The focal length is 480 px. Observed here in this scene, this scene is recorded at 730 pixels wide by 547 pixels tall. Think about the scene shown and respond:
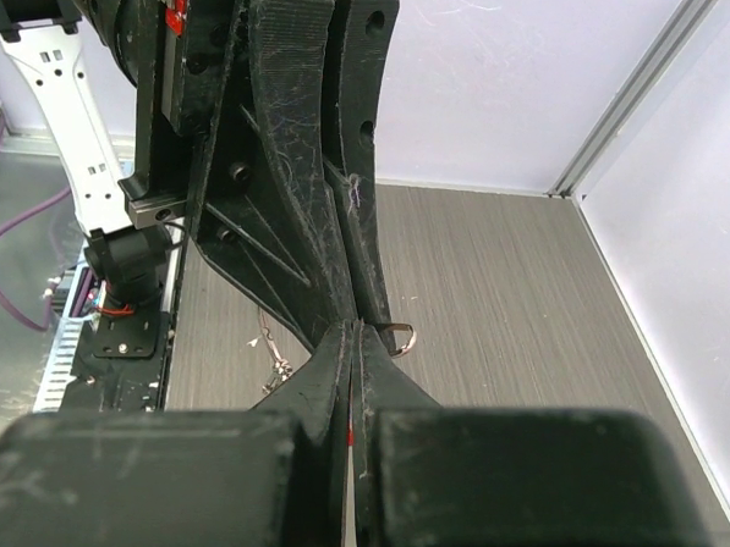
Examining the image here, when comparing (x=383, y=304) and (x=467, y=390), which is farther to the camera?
(x=467, y=390)

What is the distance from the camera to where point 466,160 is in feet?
3.01

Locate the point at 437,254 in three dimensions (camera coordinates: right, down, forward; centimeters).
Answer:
(11.8, -3.1, 78.8)

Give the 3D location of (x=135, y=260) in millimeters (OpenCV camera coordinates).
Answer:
(-253, -14, 523)

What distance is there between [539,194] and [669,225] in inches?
9.92

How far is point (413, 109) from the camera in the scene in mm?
815

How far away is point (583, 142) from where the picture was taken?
2.979 feet

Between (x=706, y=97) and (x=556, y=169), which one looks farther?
(x=556, y=169)

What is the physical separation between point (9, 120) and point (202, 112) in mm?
813

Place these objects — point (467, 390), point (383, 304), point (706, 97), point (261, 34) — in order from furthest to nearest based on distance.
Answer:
point (706, 97)
point (467, 390)
point (383, 304)
point (261, 34)

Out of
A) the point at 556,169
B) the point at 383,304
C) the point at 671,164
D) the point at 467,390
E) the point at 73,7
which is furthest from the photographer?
the point at 556,169

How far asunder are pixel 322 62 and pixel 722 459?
78.1 cm

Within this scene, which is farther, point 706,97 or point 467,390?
point 706,97

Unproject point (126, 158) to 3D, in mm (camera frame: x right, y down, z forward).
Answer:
(-390, -189, 776)

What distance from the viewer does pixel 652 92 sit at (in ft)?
2.59

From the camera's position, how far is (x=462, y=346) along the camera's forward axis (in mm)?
691

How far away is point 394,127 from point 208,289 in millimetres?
427

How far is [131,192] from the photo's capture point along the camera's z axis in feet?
0.54

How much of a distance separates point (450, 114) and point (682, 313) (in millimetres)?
484

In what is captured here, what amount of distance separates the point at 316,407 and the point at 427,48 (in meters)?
0.75

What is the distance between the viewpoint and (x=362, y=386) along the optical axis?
0.305ft

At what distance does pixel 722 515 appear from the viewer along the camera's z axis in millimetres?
616

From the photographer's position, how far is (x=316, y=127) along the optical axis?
0.14 m
